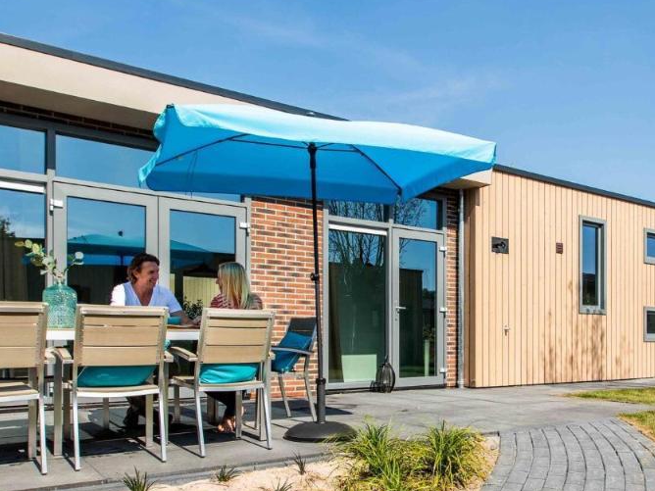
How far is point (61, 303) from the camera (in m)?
4.016
